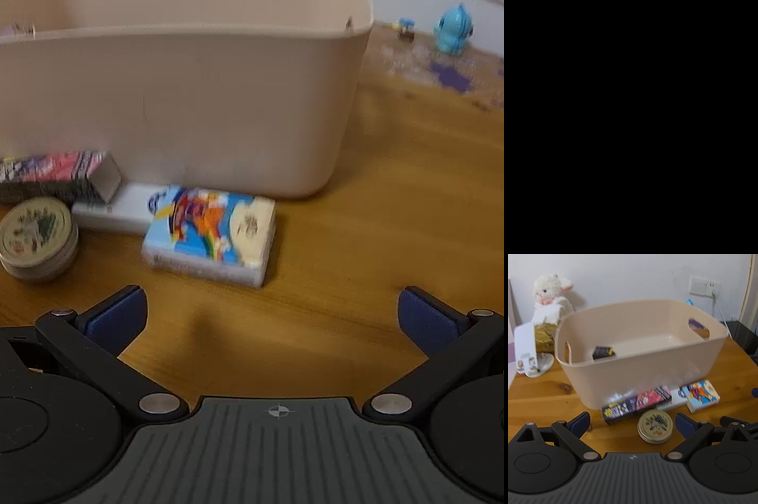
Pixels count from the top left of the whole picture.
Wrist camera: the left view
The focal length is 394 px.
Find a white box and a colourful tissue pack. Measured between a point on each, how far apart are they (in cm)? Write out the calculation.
White box: pixel (118, 211), depth ~ 21.6 cm
Colourful tissue pack: pixel (213, 235), depth ~ 20.2 cm
Gap across the image ~ 6.1 cm
Depth gap = 21.6 - 20.2 = 1.4 cm
Distance = sqrt(gap across the image**2 + depth gap**2) = sqrt(6.1**2 + 1.4**2) = 6.3 cm
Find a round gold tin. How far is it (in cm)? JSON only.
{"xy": [36, 237], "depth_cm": 19.1}
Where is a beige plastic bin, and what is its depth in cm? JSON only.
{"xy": [155, 103], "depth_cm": 18.8}
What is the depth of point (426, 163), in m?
0.295
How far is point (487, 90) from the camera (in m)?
0.407
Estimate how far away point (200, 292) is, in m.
0.201
